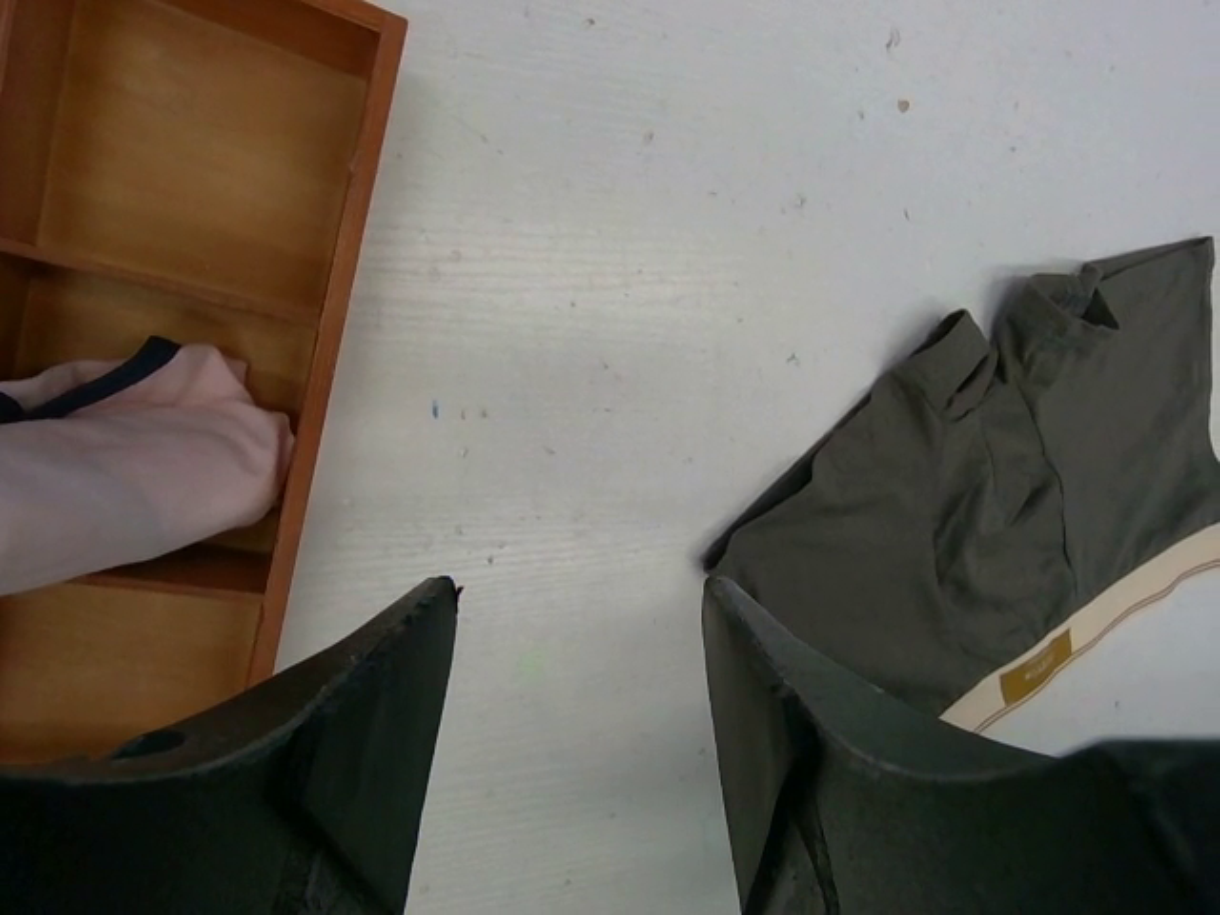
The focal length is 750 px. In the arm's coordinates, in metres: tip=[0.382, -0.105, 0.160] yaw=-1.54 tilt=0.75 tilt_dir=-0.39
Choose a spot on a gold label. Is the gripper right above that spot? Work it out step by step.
Gold label: pixel (1036, 671)
Where the gripper would land: (455, 466)
Gap right in the picture ≈ 0.337 m
Gap up in the picture ≈ -0.142 m
Picture right, in the arm's axes = (cos(yaw), sin(yaw)) = (cos(-1.54), sin(-1.54)) = (0.031, -1.000)
Picture up, in the arm's axes = (-sin(yaw), cos(yaw)) = (1.000, 0.031)
Move = gap right · picture right + gap up · picture up = 0.337 · (0.031, -1.000) + (-0.142) · (1.000, 0.031) = (-0.132, -0.341) m
New position = tip + move = (0.382, -0.105) + (-0.132, -0.341) = (0.250, -0.446) m
Distance to move = √((-0.132)² + (-0.341)²) = 0.366 m
Lined up (within 0.02 m)? 0.366 ≥ 0.02, so no
